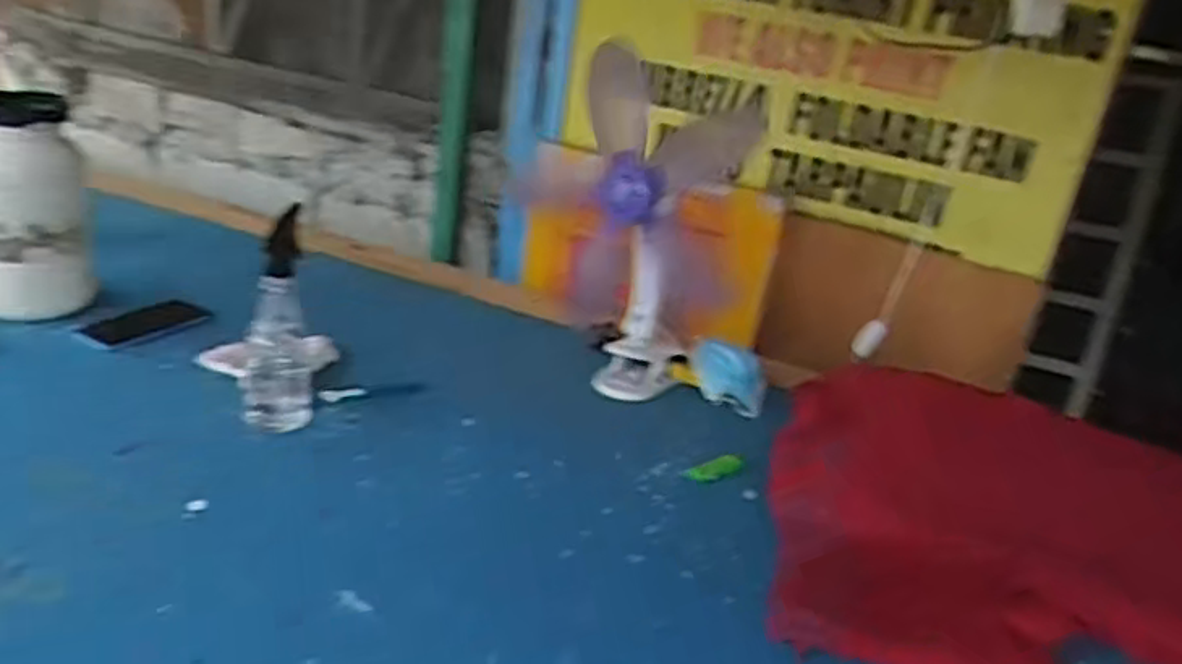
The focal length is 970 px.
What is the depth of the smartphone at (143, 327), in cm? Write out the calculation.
Edges: (87, 341), (200, 306)
True span across the line of sight ≈ 15.9 cm
Span in the image = √((200 - 87)² + (341 - 306)²) = 118 px
Depth = focal length · true span / span in the image = 970 · 15.9 / 118 = 130.7 cm
